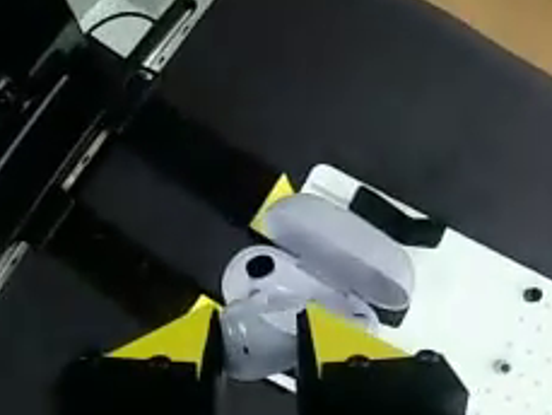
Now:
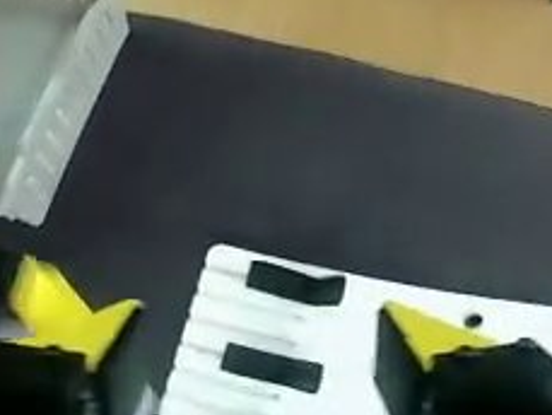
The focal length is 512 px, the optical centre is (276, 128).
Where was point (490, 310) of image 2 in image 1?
[549, 289]
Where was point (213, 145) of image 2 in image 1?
[330, 68]
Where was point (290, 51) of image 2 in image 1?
[416, 2]
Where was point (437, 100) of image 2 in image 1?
[538, 86]
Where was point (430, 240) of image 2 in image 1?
[509, 210]
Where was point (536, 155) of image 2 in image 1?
out of view
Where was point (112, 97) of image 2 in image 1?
out of view
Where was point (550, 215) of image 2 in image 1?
out of view
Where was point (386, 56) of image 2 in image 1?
hidden
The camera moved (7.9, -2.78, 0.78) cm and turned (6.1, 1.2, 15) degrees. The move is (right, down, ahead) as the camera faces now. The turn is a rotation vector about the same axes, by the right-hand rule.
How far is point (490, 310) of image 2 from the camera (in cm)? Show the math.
Match in image 1: (549, 289)
Lens distortion: too large to triangulate
Depth: about 33.0 cm
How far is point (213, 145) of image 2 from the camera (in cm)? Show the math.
Match in image 1: (330, 68)
Lens distortion: small
With the camera's turn undone = (330, 68) rotated by (-6.1, -1.2, -15) degrees = (309, 112)
Parallax in x = 309 - 213 = 96 px
Pixels from centre = 309 - 276 = 33 px
Depth = (focal length * move right - pixels from centre * move ahead) / parallax = (512 * 7.9 - 33 * 0.78) / 96 = (4044.8 - 25.74) / 96 = 4019.06 / 96 = 41.9 cm
